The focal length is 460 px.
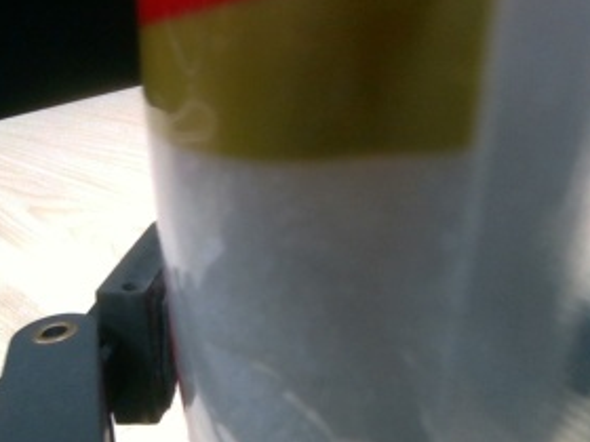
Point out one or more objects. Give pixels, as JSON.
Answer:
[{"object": "pouch", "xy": [350, 219]}]

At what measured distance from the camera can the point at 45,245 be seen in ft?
0.95

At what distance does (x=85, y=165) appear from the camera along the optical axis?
0.41 metres

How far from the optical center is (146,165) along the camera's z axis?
0.41 meters

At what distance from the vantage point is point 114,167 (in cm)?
40.6

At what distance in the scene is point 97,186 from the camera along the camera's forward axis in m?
0.37

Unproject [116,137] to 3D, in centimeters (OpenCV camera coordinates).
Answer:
(-19.0, -8.9, 48.3)

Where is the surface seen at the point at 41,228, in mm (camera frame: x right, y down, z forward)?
(-174, 5, 310)

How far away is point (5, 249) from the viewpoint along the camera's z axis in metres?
0.29

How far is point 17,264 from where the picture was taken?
0.27 m

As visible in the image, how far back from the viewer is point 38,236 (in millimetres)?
301

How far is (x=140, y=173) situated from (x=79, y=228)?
9.6cm

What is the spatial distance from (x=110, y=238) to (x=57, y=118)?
1.139 feet
